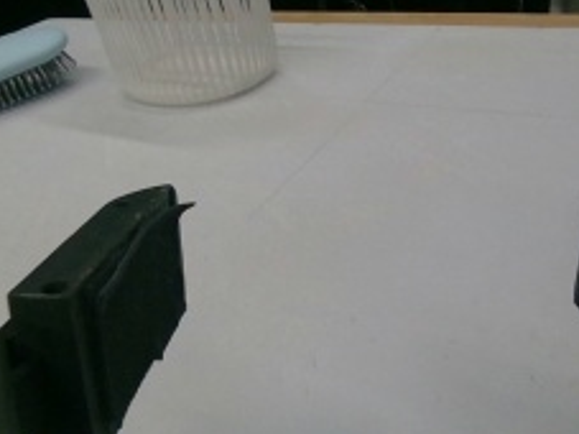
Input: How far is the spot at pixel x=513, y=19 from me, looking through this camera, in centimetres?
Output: 49.1
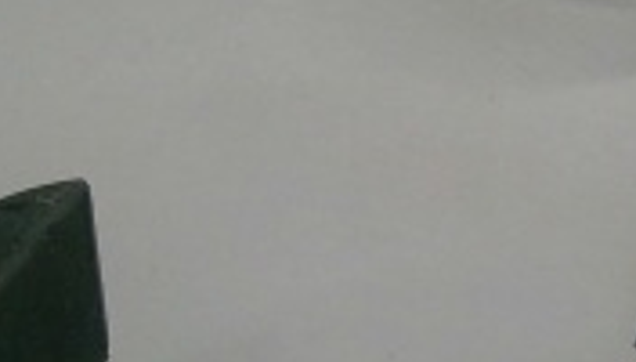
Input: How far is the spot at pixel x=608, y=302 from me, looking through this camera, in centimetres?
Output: 17.6
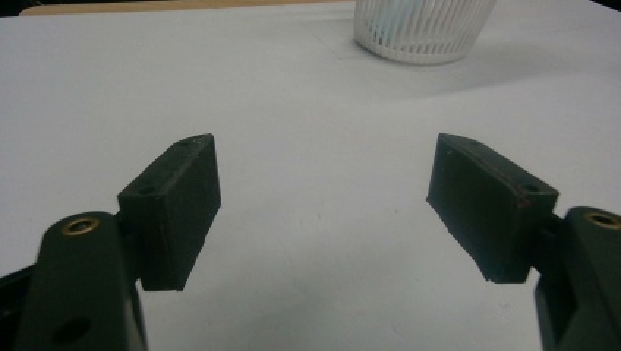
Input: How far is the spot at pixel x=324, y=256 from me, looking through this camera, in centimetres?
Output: 14.6
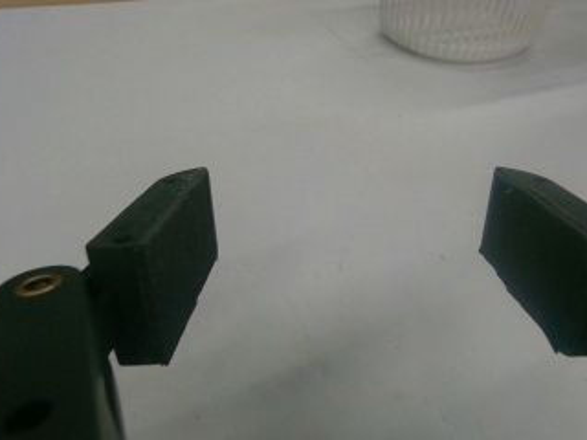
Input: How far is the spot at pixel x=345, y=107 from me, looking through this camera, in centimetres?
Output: 23.1
